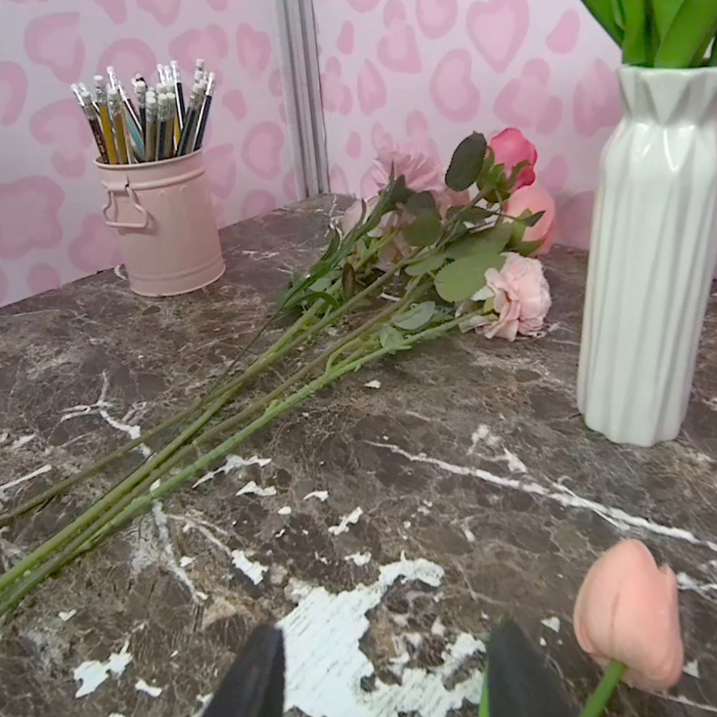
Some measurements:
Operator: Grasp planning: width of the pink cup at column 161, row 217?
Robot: 0.085 m
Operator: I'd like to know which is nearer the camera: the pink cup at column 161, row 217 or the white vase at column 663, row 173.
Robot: the white vase
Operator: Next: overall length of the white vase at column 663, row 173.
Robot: 0.178 m
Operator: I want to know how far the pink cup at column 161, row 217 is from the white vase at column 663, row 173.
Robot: 0.407 m
